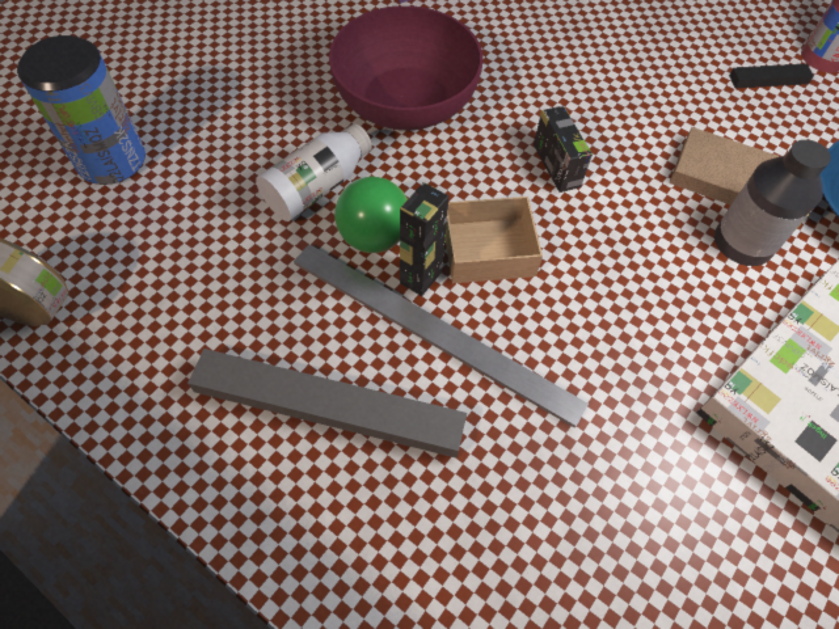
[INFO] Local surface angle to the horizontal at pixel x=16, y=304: 90 deg
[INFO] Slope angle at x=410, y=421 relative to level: 0 deg
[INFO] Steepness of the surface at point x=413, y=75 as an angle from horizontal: 1 deg
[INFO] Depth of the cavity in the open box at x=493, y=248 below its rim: 3.1 cm
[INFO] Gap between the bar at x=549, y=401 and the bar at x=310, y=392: 4.3 cm
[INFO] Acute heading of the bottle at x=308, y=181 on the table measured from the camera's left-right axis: 45 deg
